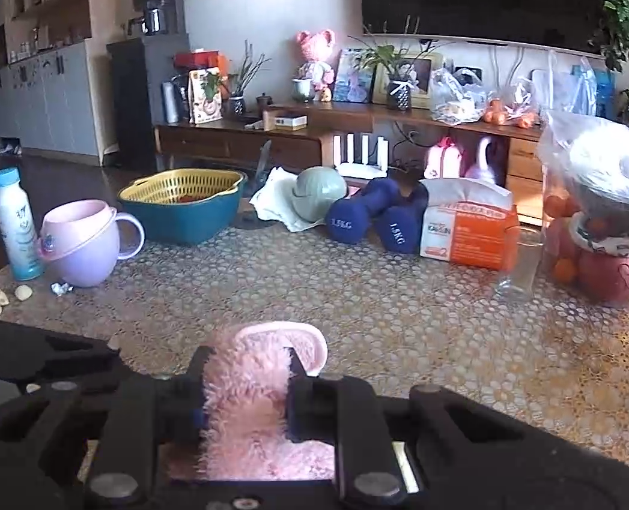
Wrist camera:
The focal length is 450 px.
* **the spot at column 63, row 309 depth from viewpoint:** 47.4 cm
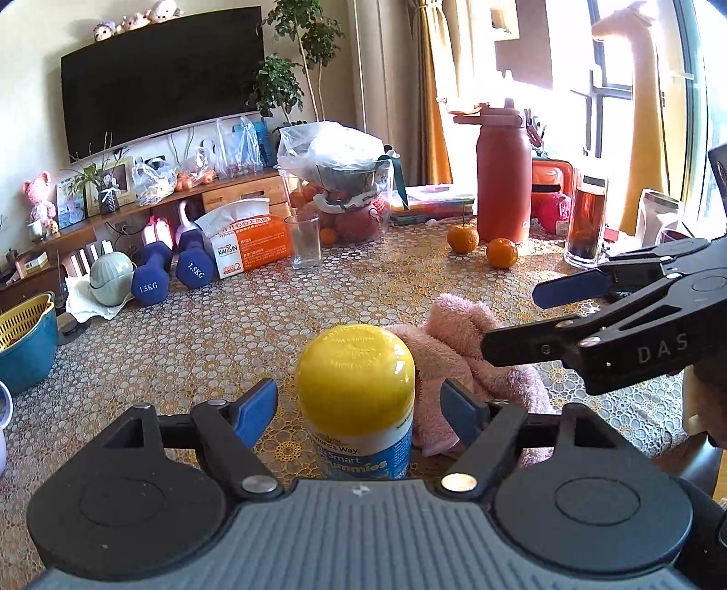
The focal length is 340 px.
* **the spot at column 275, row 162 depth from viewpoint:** 172.9 cm
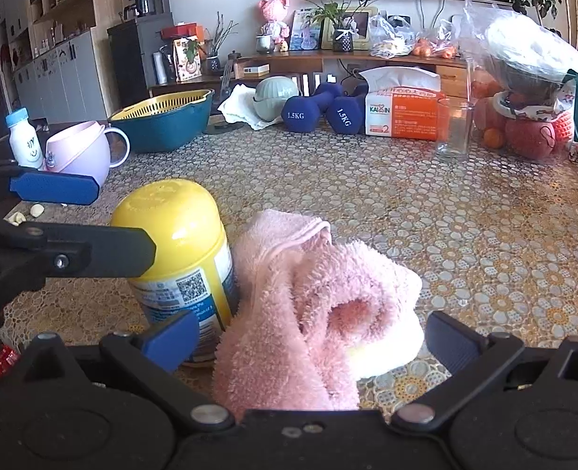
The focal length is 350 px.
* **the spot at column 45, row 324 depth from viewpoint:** 25.4 cm
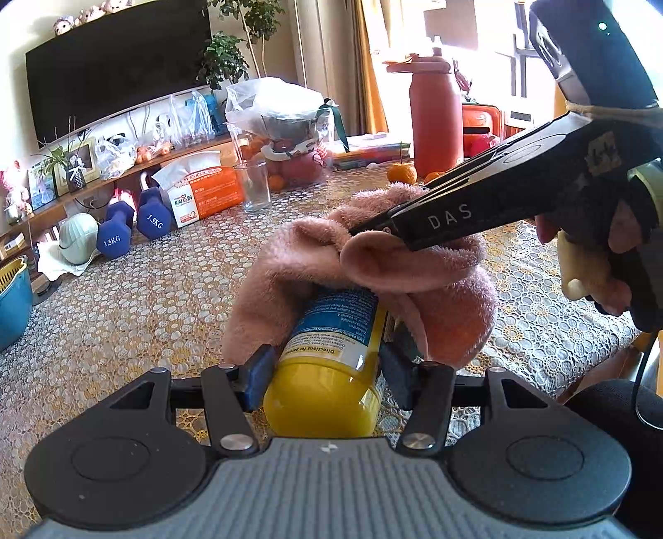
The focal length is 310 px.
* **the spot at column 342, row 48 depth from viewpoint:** 138.5 cm
